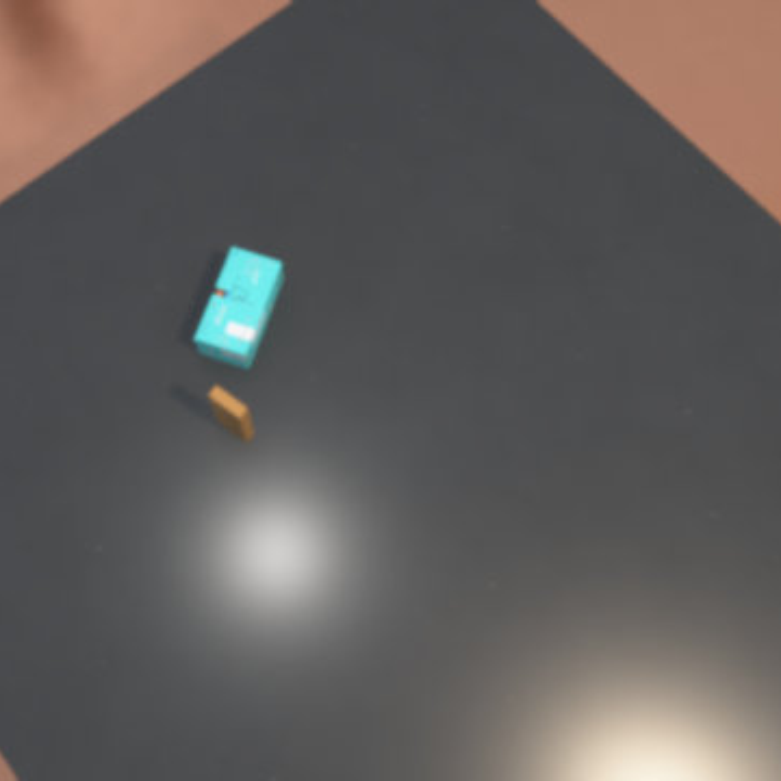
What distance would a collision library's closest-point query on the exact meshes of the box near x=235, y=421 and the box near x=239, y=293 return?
approximately 0.05 m
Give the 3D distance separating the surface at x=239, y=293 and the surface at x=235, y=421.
approximately 0.13 m
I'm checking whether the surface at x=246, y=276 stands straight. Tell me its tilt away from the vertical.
approximately 90 deg
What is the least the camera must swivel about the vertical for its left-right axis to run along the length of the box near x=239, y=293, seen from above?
approximately 72 deg
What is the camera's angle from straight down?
approximately 18 deg
